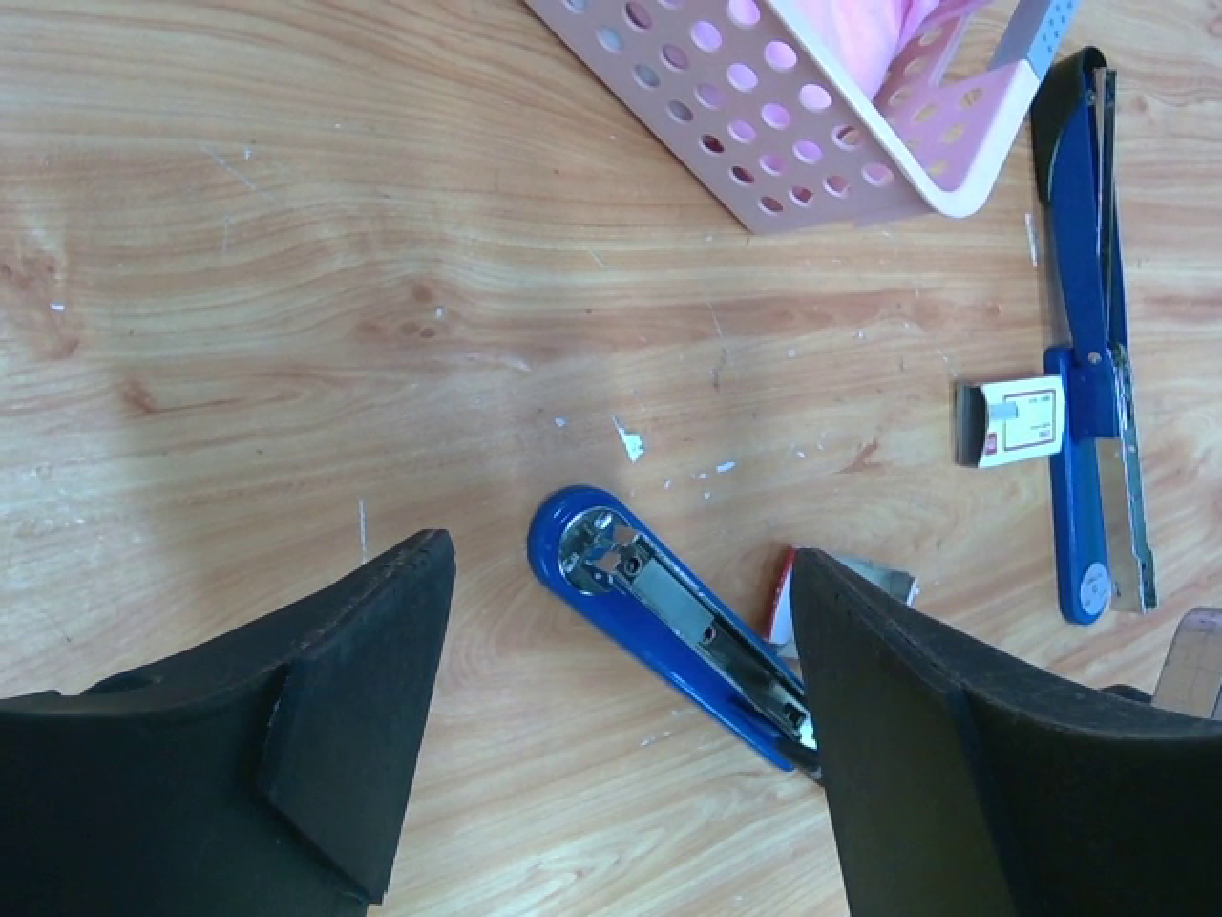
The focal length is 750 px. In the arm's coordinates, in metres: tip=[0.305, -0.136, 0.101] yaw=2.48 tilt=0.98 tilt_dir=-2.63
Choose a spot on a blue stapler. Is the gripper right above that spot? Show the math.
Blue stapler: pixel (596, 554)
Going straight down, the gripper lands at: (470, 522)
Gap right in the picture ≈ 0.037 m
Gap up in the picture ≈ -0.010 m
Picture right, in the arm's axes = (cos(yaw), sin(yaw)) = (cos(2.48), sin(2.48)) = (-0.789, 0.614)
Picture up, in the arm's axes = (-sin(yaw), cos(yaw)) = (-0.614, -0.789)
Move = gap right × picture right + gap up × picture up = 0.037 × (-0.789, 0.614) + (-0.010) × (-0.614, -0.789) = (-0.023, 0.031) m
Target = tip + move = (0.305, -0.136) + (-0.023, 0.031) = (0.282, -0.105) m
Distance to move = √((-0.023)² + 0.031²) = 0.039 m
Lined up (within 0.02 m)? 0.039 ≥ 0.02, so no
